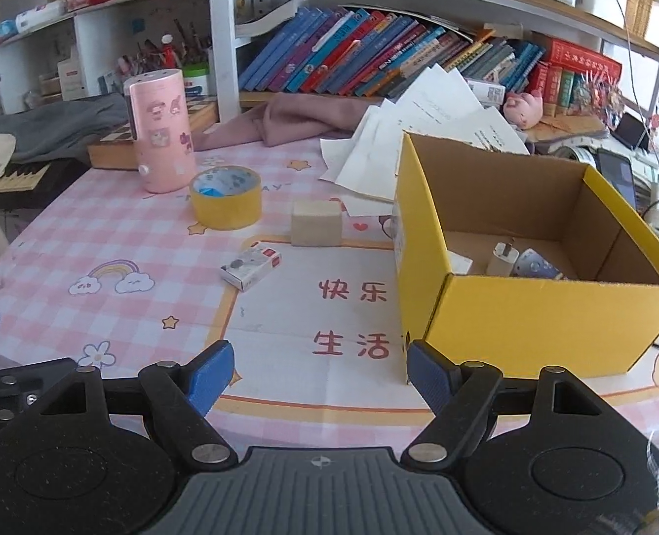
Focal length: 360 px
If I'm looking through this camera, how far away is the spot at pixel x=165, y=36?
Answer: 59.7 centimetres
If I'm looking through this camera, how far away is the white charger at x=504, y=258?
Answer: 35.0 centimetres
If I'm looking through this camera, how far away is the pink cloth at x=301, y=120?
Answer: 62.3 centimetres
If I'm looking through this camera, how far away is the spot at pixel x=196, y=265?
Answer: 37.0 centimetres
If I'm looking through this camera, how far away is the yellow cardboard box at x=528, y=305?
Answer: 20.8 centimetres
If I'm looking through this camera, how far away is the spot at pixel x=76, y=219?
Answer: 43.0 centimetres
